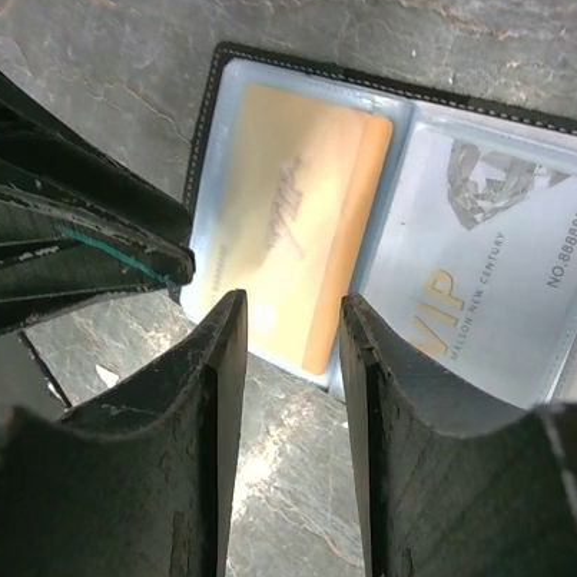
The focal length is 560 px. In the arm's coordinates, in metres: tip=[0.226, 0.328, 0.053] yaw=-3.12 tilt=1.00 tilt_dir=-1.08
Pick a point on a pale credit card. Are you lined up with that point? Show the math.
Pale credit card: pixel (497, 235)
Going straight down, the gripper lands at: (349, 291)
Gap right in the picture ≈ 0.045 m
Gap up in the picture ≈ 0.018 m
Picture right, in the arm's axes = (cos(yaw), sin(yaw)) = (cos(-3.12), sin(-3.12)) = (-1.000, -0.022)
Picture up, in the arm's axes = (-sin(yaw), cos(yaw)) = (0.022, -1.000)
Move = gap right · picture right + gap up · picture up = 0.045 · (-1.000, -0.022) + 0.018 · (0.022, -1.000) = (-0.045, -0.019) m
Goal = tip + move = (0.226, 0.328) + (-0.045, -0.019) = (0.181, 0.309) m
Distance to move = √((-0.045)² + (-0.019)²) = 0.049 m
Lined up (within 0.02 m)? 0.049 ≥ 0.02, so no
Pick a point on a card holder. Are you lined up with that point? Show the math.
Card holder: pixel (557, 153)
Going straight down, the gripper lands at: (349, 291)
Gap right in the picture ≈ 0.060 m
Gap up in the picture ≈ 0.038 m
Picture right, in the arm's axes = (cos(yaw), sin(yaw)) = (cos(-3.12), sin(-3.12)) = (-1.000, -0.022)
Picture up, in the arm's axes = (-sin(yaw), cos(yaw)) = (0.022, -1.000)
Move = gap right · picture right + gap up · picture up = 0.060 · (-1.000, -0.022) + 0.038 · (0.022, -1.000) = (-0.059, -0.039) m
Goal = tip + move = (0.226, 0.328) + (-0.059, -0.039) = (0.167, 0.289) m
Distance to move = √((-0.059)² + (-0.039)²) = 0.071 m
Lined up (within 0.02 m)? 0.071 ≥ 0.02, so no
